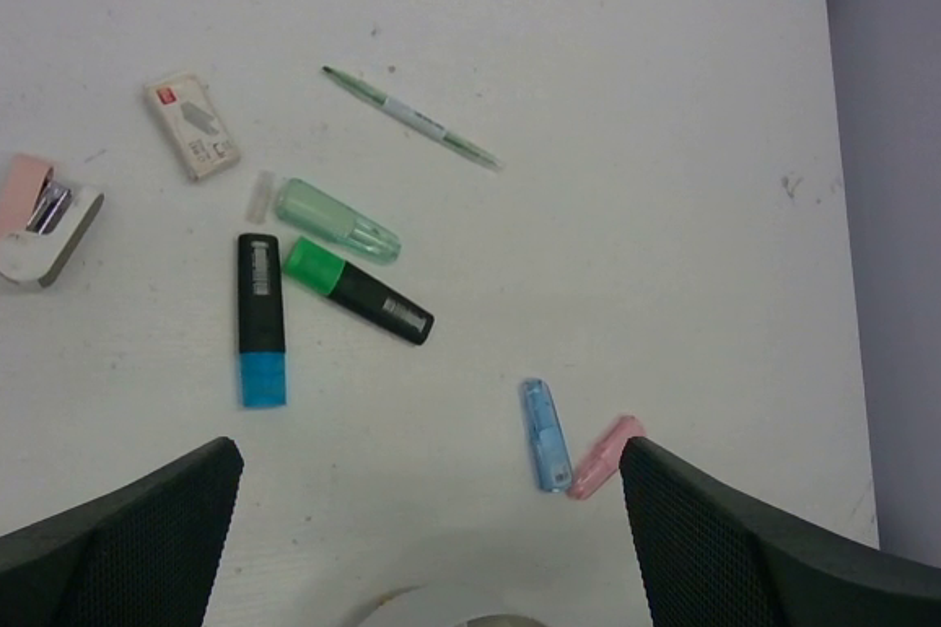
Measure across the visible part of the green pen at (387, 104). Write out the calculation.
Physical size ≈ 14.3 cm
Opposite edges: (322, 68), (498, 167)
Size in the image = √((498 - 322)² + (167 - 68)²) = 202 px
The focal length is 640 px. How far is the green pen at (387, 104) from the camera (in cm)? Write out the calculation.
Distance from the camera = focal length · physical size / size in the image = 640 · 14.3 / 202 = 45.3 cm
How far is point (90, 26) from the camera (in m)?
0.359
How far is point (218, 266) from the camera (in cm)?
38.4
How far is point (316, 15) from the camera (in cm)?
42.2
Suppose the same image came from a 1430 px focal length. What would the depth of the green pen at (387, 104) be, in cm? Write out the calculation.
Distance from the camera = focal length · physical size / size in the image = 1430 · 14.3 / 202 = 101.2 cm
